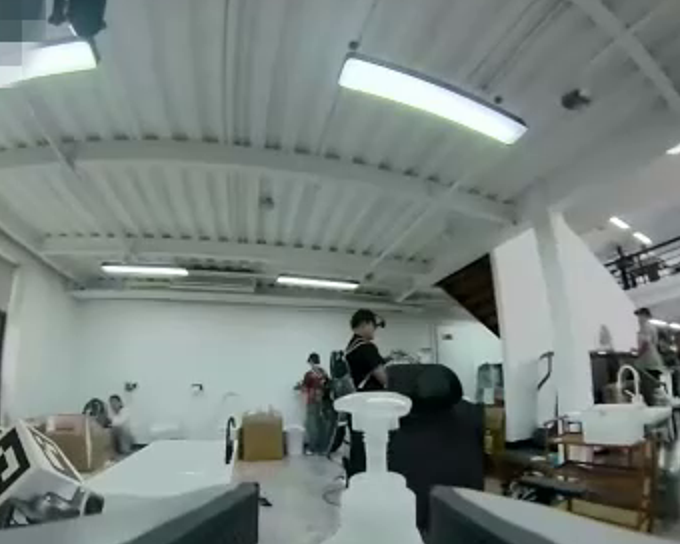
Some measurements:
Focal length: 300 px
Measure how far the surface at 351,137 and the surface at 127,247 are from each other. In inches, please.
122.9 in

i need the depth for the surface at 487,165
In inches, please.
101.9 in

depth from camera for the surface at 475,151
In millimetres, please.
2494 mm

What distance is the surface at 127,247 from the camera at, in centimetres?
352.4 cm

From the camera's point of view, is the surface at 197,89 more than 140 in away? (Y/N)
N

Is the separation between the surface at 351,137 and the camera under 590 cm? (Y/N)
Y

